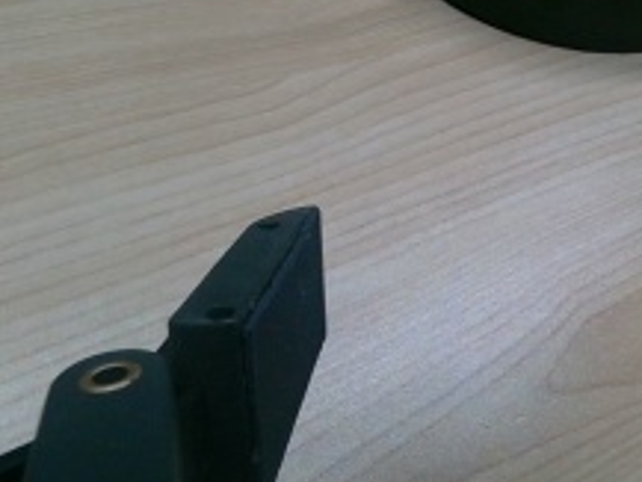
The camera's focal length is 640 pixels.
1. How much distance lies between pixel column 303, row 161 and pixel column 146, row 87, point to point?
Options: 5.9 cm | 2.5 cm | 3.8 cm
5.9 cm
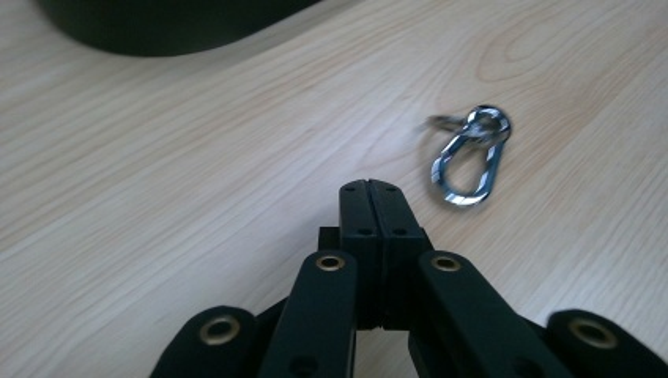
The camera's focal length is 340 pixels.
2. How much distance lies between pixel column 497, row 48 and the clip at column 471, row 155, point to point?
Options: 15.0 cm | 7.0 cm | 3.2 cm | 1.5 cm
7.0 cm
